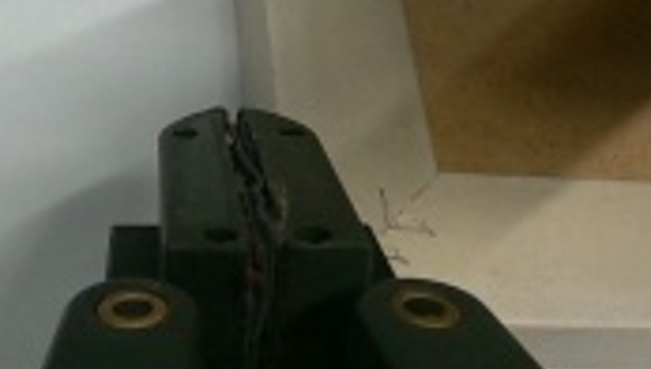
1. Depth reading at the surface at (250, 13)? No need to be exact.
The depth is 14 cm.
2. In this photo, does the surface at (284, 321) lie less than 4.1 cm from the point the shot was taken from? (yes/no)
no
3. The surface at (464, 367) — depth? No need to be exact.
Close to 7 cm.
4. The surface at (626, 329) and the surface at (186, 239): which one is nearer to the camera?
Closer: the surface at (186, 239)
5. Which object, the surface at (333, 137) or the surface at (585, 35), has more distance to the camera?
Farther: the surface at (585, 35)
6. For the log: distance between the surface at (585, 35) and the surface at (186, 239)? No need to be exact.
About 11 cm.
7. Tell me the distance between the surface at (333, 137) and the surface at (250, 13). No need to be exact.
Around 3 cm, point to point.
